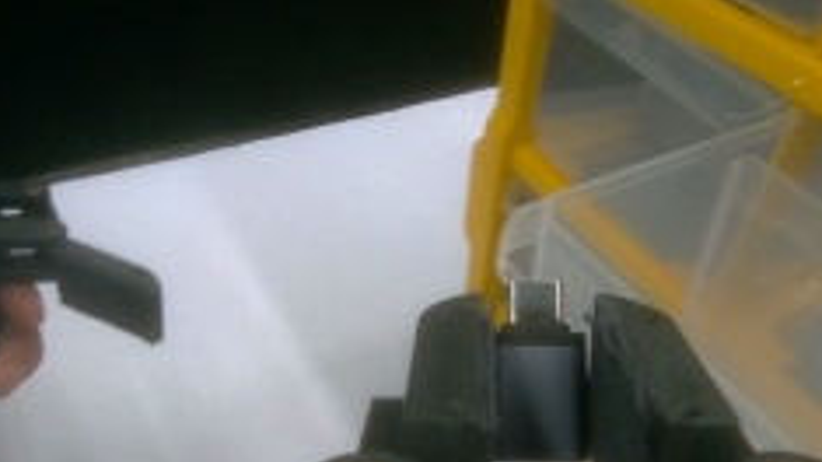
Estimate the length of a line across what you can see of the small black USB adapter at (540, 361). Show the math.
Actual size ≈ 2.2 cm
Endpoints: (540, 281), (540, 460)
Apparent size = 460 − 281 = 179 px
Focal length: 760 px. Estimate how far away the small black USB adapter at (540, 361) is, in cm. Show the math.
Depth = focal length × actual size / apparent size = 760 × 2.2 / 179 = 9.3 cm
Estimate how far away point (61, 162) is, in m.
0.492
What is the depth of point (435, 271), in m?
0.450
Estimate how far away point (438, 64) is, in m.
0.592
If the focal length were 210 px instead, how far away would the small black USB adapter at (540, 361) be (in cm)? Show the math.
Depth = focal length × actual size / apparent size = 210 × 2.2 / 179 = 2.6 cm
